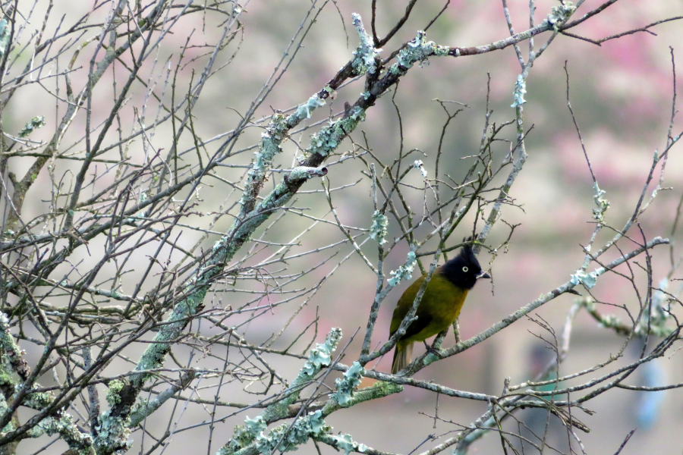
Q: I'm curious how wide the bird near (435, 302) is.
A: 6 centimeters
Q: camera to the bird near (435, 302) distance pls
A: 98 centimeters
